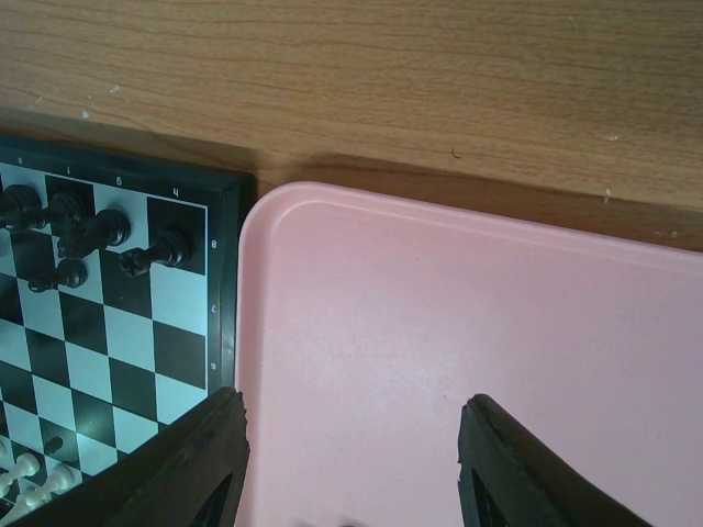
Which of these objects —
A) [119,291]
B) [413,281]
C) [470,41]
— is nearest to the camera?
[470,41]

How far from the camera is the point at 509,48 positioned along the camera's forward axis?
145 mm

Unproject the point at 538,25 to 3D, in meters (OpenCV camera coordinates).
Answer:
(0.062, -0.078, 0.141)

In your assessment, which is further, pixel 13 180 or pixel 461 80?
pixel 13 180

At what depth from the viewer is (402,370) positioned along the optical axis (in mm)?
192

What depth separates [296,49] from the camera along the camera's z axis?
16.9 cm

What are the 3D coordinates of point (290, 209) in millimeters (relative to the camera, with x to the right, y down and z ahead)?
(-26, -23, 185)

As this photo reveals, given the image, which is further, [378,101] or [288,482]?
[288,482]

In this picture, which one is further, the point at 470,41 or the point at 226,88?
the point at 226,88

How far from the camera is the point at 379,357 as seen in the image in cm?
19.4

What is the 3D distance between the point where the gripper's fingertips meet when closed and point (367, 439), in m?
0.125

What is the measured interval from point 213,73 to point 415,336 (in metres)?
0.143

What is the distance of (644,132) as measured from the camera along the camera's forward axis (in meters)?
0.139

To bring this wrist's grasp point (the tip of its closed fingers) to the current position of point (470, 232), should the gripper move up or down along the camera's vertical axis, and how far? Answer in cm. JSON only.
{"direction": "up", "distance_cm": 4.6}

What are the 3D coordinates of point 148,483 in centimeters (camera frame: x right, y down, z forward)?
(-2.6, 2.8, 5.4)

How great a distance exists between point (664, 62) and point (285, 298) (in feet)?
0.543

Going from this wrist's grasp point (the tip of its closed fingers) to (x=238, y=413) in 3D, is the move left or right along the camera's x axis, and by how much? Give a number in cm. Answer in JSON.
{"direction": "left", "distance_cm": 2.4}

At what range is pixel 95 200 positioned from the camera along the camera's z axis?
20.5 cm

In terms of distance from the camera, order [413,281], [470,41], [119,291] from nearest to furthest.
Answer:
[470,41] < [413,281] < [119,291]

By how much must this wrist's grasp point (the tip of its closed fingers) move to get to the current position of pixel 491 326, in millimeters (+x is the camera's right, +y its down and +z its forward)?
(55, -8, 78)

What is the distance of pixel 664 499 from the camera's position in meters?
0.169

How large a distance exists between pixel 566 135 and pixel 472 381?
103 mm

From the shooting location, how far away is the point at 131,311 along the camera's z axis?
0.716 ft

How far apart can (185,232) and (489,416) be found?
0.518ft

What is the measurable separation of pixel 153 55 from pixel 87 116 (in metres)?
0.052

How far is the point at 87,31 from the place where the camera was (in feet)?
0.652

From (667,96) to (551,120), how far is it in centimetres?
3.4
